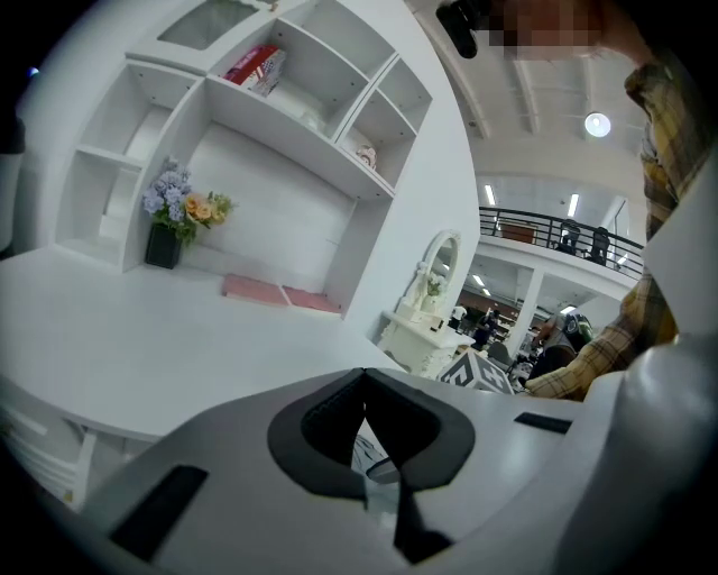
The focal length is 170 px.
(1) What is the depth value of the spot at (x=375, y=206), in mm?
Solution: 653 mm.
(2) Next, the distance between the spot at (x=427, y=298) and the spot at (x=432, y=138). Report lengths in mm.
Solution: 1187 mm.
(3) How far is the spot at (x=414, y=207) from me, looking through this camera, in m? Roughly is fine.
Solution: 1.01 m.
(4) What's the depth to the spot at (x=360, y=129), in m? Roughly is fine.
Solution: 0.61 m.
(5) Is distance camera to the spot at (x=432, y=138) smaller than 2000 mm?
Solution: Yes.
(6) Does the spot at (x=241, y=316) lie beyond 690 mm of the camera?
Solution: No.
